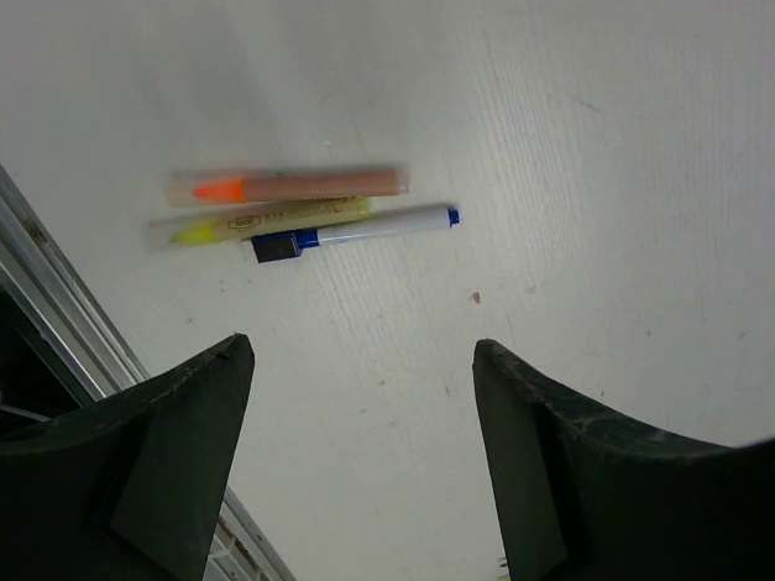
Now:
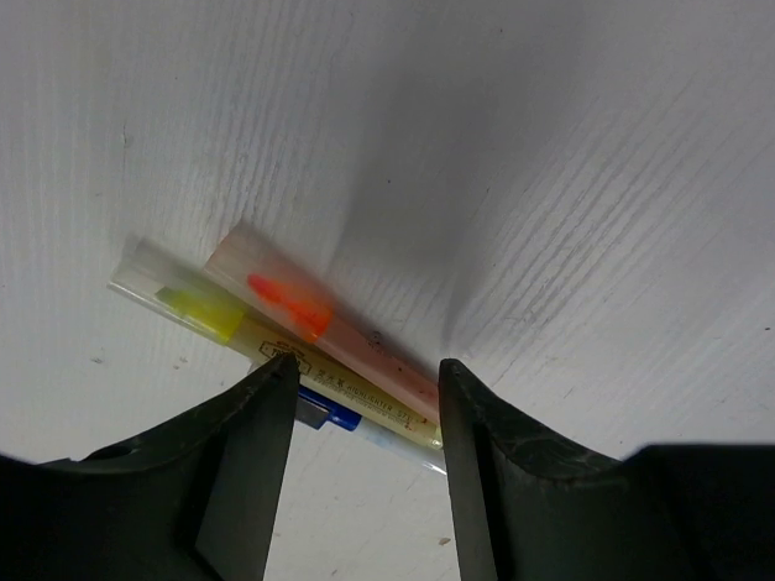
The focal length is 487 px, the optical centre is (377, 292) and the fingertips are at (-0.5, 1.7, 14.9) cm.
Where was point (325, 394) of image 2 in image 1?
[280, 230]
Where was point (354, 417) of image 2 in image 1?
[311, 233]
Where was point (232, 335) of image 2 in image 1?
[214, 232]
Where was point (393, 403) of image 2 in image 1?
[318, 204]
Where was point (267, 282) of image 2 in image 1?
[202, 189]
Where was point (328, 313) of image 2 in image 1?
[240, 182]
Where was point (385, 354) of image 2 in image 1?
[288, 179]
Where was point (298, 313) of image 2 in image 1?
[225, 190]
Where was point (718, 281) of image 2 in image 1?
out of view
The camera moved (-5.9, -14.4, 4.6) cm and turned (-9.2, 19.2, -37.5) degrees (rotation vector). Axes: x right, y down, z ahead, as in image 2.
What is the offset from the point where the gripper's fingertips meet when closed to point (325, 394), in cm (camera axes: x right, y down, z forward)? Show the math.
Same point in image 1: (280, 230)
Lens distortion: small
Without the rotation = (280, 230) rotated by (9.2, -19.2, 37.5) degrees = (194, 29)
Parallax in y = 29 - 394 = -365 px
Pixels from centre = 29 - 292 = -263 px
Depth = (focal length * move down - pixels from centre * move ahead) / parallax = (487 * (-14.4) - (-263) * 4.6) / (-365) = (-7012.8 - (-1209.8)) / (-365) = -5803 / (-365) = 15.9 cm
Right of the camera = (x - centre x) * depth / focal length = (325 - 377) * 15.9 / 487 = -1.7 cm
Down from the camera = (y - centre y) * depth / focal length = (394 - 292) * 15.9 / 487 = 3.3 cm
From the fingertips = (right, down, depth) - fingertips = (-1.7, 3.3, 15.9) - (-0.5, 1.7, 14.9) = (-1.2, 1.6, 1.0) cm
Between the fingers? maybe
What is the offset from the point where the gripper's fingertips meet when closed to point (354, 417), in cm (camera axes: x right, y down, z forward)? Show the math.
Same point in image 1: (311, 233)
Lens distortion: small
Without the rotation = (311, 233) rotated by (9.2, -19.2, 37.5) degrees = (222, 59)
Parallax in y = 59 - 417 = -358 px
Pixels from centre = 59 - 292 = -233 px
Depth = (focal length * move down - pixels from centre * move ahead) / parallax = (487 * (-14.4) - (-233) * 4.6) / (-358) = (-7012.8 - (-1071.8)) / (-358) = -5941 / (-358) = 16.6 cm
Right of the camera = (x - centre x) * depth / focal length = (354 - 377) * 16.6 / 487 = -0.8 cm
Down from the camera = (y - centre y) * depth / focal length = (417 - 292) * 16.6 / 487 = 4.3 cm
From the fingertips = (right, down, depth) - fingertips = (-0.8, 4.3, 16.6) - (-0.5, 1.7, 14.9) = (-0.3, 2.6, 1.7) cm
Between the fingers? no
